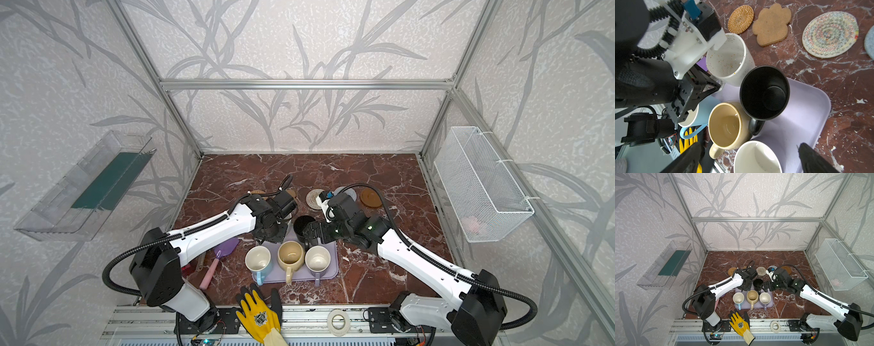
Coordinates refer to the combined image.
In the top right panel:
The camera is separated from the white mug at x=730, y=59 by 28 cm.
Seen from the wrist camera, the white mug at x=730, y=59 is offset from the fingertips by 4 cm to the left.
